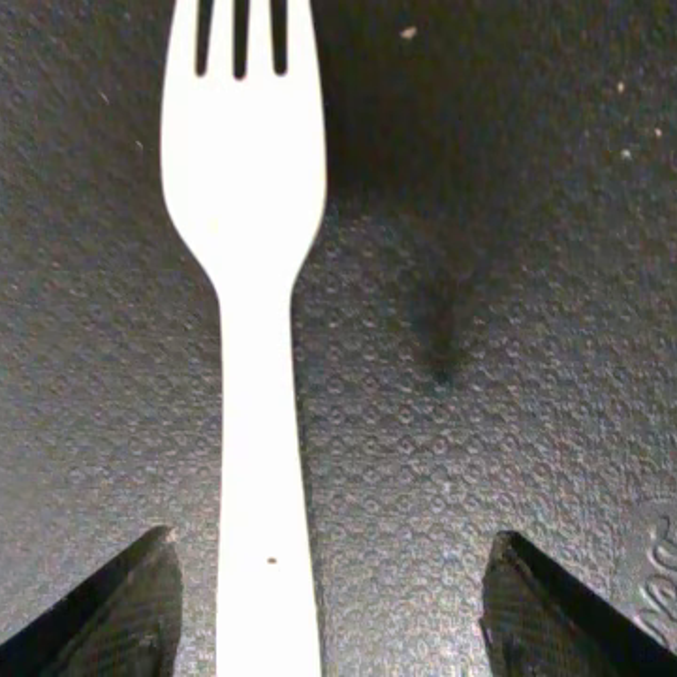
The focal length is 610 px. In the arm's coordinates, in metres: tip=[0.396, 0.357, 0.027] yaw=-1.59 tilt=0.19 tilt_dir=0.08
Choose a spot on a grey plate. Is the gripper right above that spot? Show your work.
Grey plate: pixel (615, 318)
Spot straight below the gripper: (335, 481)
Offset right in the picture ≈ 0.052 m
Offset up in the picture ≈ 0.033 m
Picture right, in the arm's axes = (cos(yaw), sin(yaw)) = (cos(-1.59), sin(-1.59)) = (-0.019, -1.000)
Picture up, in the arm's axes = (-sin(yaw), cos(yaw)) = (1.000, -0.019)
Move = offset right × picture right + offset up × picture up = 0.052 × (-0.019, -1.000) + 0.033 × (1.000, -0.019) = (0.032, -0.053) m
Goal = tip + move = (0.396, 0.357) + (0.032, -0.053) = (0.428, 0.304) m
Length of the move = √(0.032² + (-0.053)²) = 0.062 m
Lined up (within 0.02 m)? 0.062 ≥ 0.02, so no
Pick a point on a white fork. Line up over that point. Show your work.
White fork: pixel (245, 130)
Spot straight below the gripper: (335, 481)
Offset right in the picture ≈ -0.014 m
Offset up in the picture ≈ 0.066 m
Picture right, in the arm's axes = (cos(yaw), sin(yaw)) = (cos(-1.59), sin(-1.59)) = (-0.019, -1.000)
Picture up, in the arm's axes = (-sin(yaw), cos(yaw)) = (1.000, -0.019)
Move = offset right × picture right + offset up × picture up = -0.014 × (-0.019, -1.000) + 0.066 × (1.000, -0.019) = (0.066, 0.013) m
Goal = tip + move = (0.396, 0.357) + (0.066, 0.013) = (0.462, 0.370) m
Length of the move = √(0.066² + 0.013²) = 0.067 m
Lined up to begin with (within 0.02 m)? 0.067 ≥ 0.02, so no
